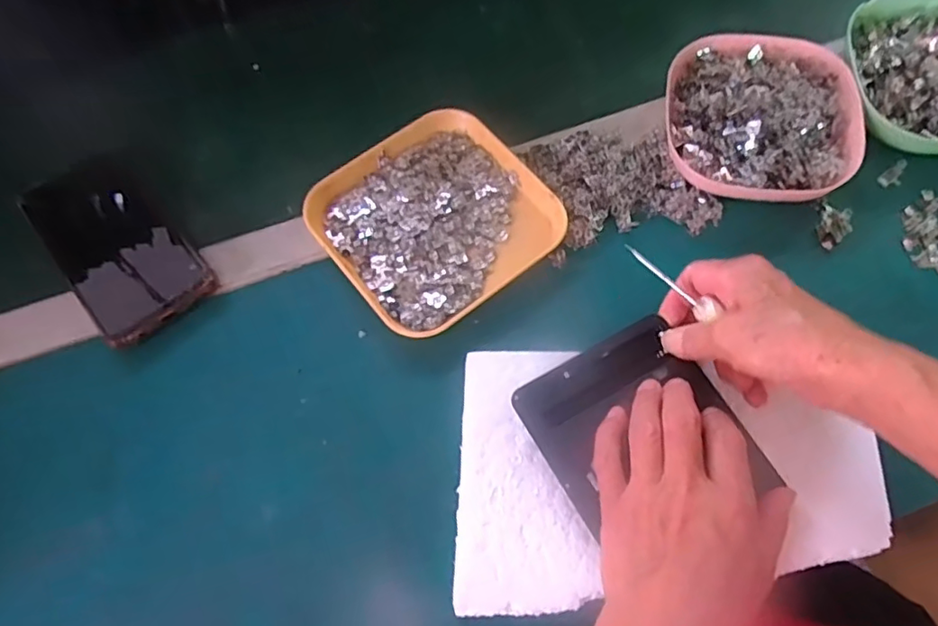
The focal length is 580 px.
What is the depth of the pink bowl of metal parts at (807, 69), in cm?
41.9
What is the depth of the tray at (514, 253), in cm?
41.2
